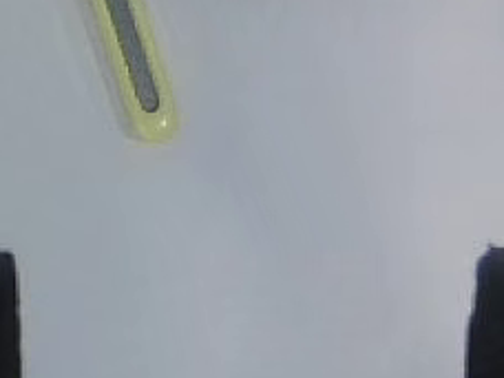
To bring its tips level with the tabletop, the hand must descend 21.1 cm.
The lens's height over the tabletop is 32.7 cm.
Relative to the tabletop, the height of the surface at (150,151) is 0.0 cm.
